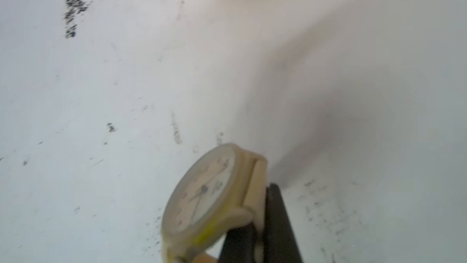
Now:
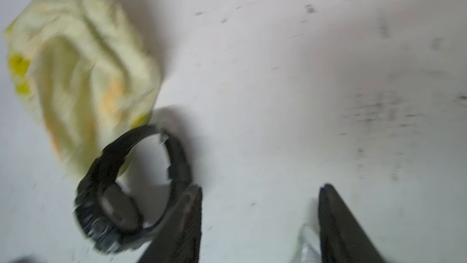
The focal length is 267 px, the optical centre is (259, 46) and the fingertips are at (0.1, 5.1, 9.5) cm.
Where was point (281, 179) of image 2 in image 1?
out of view
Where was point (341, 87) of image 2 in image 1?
[141, 213]
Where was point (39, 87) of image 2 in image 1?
out of view
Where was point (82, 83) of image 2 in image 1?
out of view
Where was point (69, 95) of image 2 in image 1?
out of view
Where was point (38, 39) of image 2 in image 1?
out of view
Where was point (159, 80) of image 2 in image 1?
out of view
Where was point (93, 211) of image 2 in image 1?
out of view
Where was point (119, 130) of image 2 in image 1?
out of view
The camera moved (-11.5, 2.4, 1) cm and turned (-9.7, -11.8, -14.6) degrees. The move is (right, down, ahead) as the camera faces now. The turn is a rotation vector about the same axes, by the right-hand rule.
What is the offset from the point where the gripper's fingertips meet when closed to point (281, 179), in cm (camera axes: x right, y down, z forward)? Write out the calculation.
Same point in image 1: out of view, so can't triangulate
Depth by eye ≈ 18.5 cm
Right of the camera ≈ 1.5 cm
Down from the camera ≈ 8.6 cm
Offset = (right, down, depth) − fingertips = (1.5, 8.6, 18.5) − (0.1, 5.1, 9.5) = (1.4, 3.5, 9.0) cm
If I closed now, would that point be between the fingertips? no
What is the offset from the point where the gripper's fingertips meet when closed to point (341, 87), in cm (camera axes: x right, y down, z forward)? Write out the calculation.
Same point in image 1: (141, 213)
Lens distortion: small
Corrected for the turn = (141, 213) rotated by (9.7, 11.8, 14.6) degrees = (181, 124)
Shift in x = 181 − 341 = -160 px
Pixels from centre = 181 − 259 = -78 px
Depth = (focal length × move right − pixels from centre × move ahead) ÷ shift = (267 × (-11.5) − (-78) × 1) ÷ (-160) = (-3070.5 − (-78)) ÷ (-160) = -2992.5 ÷ (-160) = 18.7 cm
Right of the camera ≈ 5.7 cm
Down from the camera ≈ 2.7 cm
Offset = (right, down, depth) − fingertips = (5.7, 2.7, 18.7) − (0.1, 5.1, 9.5) = (5.6, -2.4, 9.2) cm
If I closed now, would that point be between the fingertips? no
